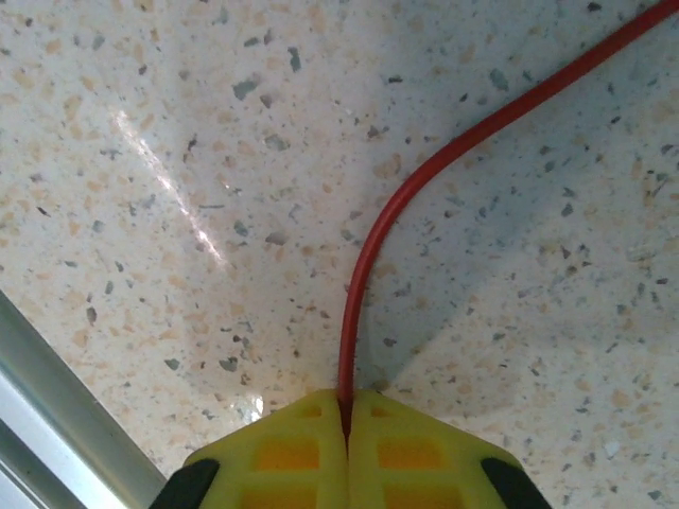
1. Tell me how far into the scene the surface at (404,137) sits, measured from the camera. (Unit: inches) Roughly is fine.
3 in.
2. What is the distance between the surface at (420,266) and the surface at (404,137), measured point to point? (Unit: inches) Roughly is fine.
1 in.
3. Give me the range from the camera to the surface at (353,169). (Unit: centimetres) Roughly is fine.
8 cm.
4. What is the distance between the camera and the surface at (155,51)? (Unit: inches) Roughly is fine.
3 in.
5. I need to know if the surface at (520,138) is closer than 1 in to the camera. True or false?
False.
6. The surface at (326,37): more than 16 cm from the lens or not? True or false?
False.
